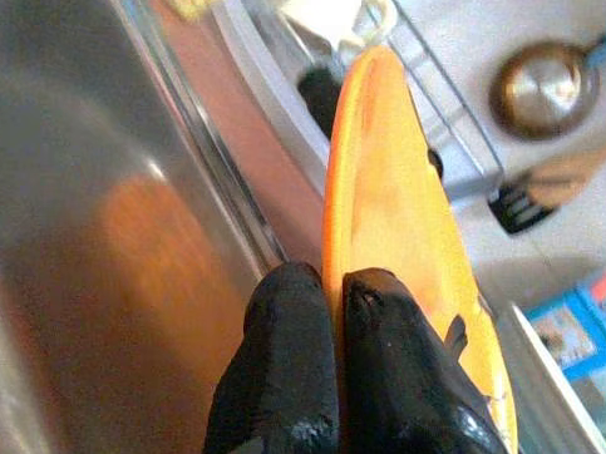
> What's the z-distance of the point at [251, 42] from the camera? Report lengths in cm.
Roughly 40.0 cm
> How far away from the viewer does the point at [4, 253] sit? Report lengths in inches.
Roughly 10.6 in
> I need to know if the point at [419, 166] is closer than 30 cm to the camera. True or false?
True
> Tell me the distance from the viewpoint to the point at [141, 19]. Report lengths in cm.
Roughly 27.0 cm
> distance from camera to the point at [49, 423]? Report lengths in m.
Roughly 0.243 m
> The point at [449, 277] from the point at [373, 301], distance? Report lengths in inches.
Roughly 6.1 in
